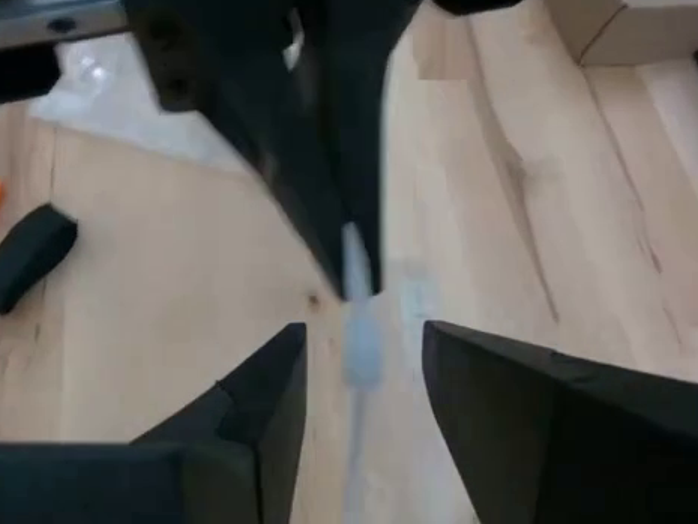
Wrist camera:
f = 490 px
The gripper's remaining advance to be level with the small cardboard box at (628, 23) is 26 centimetres.
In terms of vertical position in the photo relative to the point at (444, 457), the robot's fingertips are further up.
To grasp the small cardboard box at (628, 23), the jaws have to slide right.
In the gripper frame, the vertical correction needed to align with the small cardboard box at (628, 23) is 9 centimetres up.
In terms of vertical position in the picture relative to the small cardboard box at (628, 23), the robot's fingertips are further down.
